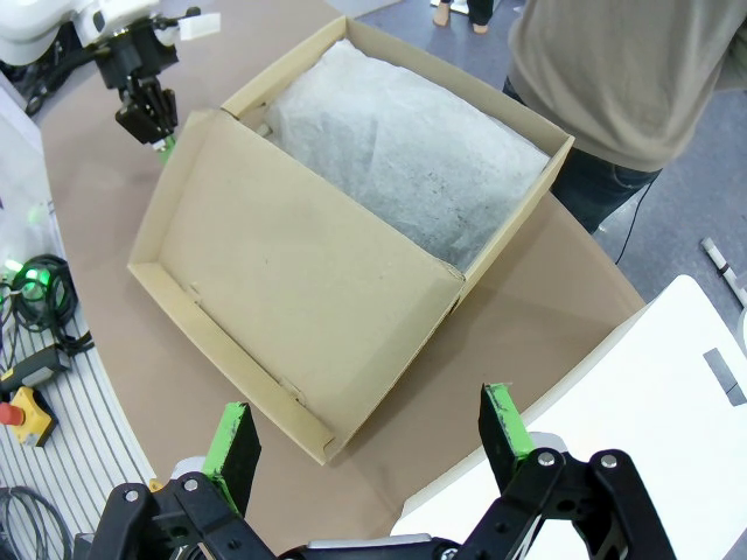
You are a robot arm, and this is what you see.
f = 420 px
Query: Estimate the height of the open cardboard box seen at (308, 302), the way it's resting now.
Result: 114 millimetres.
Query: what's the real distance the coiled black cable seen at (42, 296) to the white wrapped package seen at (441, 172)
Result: 705 millimetres.
